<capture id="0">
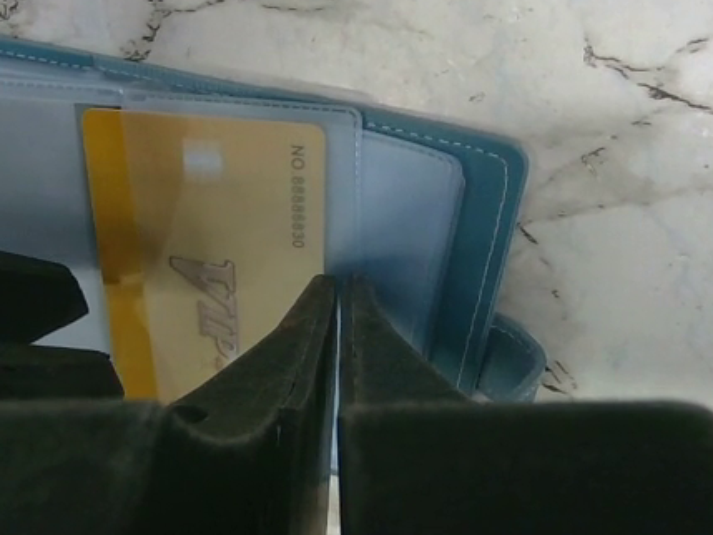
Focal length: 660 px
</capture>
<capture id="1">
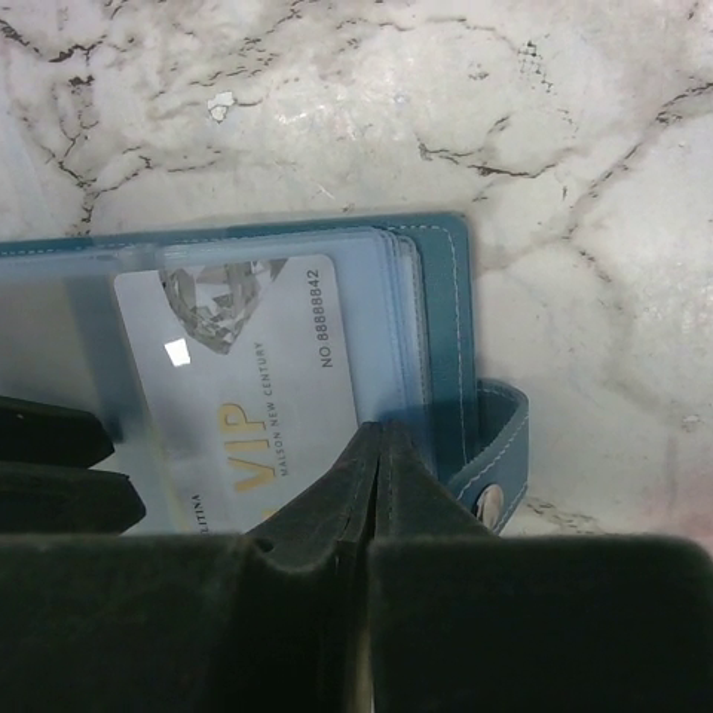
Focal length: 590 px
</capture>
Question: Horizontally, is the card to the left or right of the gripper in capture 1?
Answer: Left.

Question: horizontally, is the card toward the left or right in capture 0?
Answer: Left.

